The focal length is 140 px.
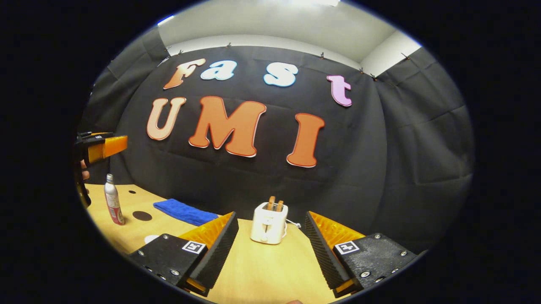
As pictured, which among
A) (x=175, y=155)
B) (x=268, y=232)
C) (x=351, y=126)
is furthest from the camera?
(x=351, y=126)

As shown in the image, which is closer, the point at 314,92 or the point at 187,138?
the point at 187,138

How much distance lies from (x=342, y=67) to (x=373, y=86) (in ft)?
1.077

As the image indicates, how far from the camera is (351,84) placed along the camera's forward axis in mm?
746

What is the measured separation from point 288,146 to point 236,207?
464 mm

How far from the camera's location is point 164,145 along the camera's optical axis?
2.000 ft

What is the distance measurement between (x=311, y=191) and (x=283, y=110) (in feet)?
1.700

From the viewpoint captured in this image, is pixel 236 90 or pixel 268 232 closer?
pixel 268 232

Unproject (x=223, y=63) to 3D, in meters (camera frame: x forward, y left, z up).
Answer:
(0.686, 0.332, 0.728)

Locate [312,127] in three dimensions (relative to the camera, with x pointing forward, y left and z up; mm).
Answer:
(689, -223, 173)

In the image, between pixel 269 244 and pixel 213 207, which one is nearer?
pixel 269 244

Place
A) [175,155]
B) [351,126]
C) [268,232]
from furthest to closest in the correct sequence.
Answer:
[351,126]
[175,155]
[268,232]

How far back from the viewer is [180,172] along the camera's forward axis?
62.3 cm

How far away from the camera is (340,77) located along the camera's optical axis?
74.1 cm

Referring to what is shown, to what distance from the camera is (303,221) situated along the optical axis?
69.9 centimetres

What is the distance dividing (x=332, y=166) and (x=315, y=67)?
78.3 centimetres

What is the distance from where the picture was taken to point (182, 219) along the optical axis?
44.4 centimetres

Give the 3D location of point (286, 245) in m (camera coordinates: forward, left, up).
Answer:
(0.437, -0.060, -0.410)

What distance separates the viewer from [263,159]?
0.674 meters

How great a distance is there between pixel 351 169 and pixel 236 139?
0.666 m

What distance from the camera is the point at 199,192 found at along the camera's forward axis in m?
0.636

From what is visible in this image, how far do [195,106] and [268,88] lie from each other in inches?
17.12

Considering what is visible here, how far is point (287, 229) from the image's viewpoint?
0.611 meters
